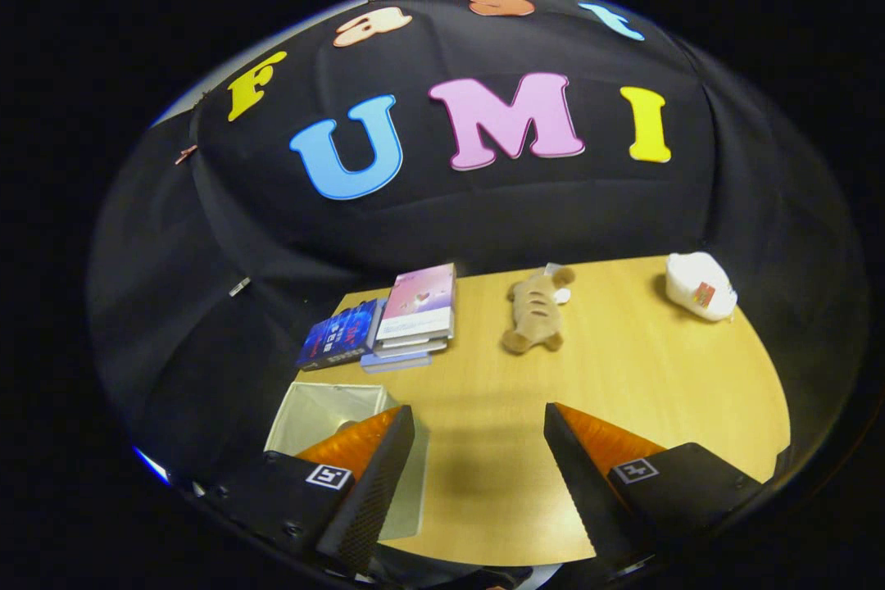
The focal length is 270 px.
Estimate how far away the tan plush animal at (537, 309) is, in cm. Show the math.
Physical size ≈ 10.8 cm
Opposite edges: (511, 304), (560, 314)
Apparent size = √((560 − 511)² + (314 − 304)²) = 50 px
Depth = focal length × physical size / apparent size = 270 × 10.8 / 50 = 58.3 cm
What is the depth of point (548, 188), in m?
0.640
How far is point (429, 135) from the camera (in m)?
0.544
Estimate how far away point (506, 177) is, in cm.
62.7
